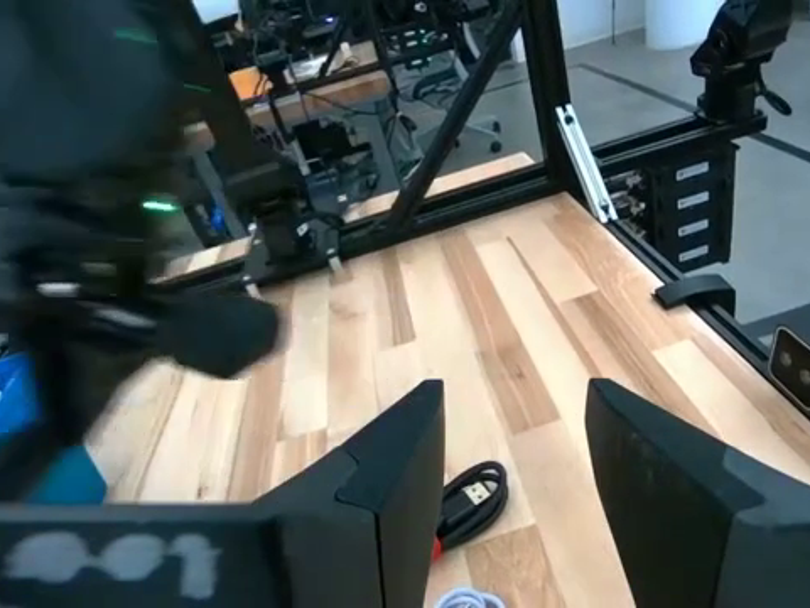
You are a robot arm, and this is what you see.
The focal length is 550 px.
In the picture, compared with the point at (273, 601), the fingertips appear higher.
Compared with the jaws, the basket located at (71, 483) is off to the left.
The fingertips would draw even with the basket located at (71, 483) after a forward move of 24.0 cm.
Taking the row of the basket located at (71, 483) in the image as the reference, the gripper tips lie above it.
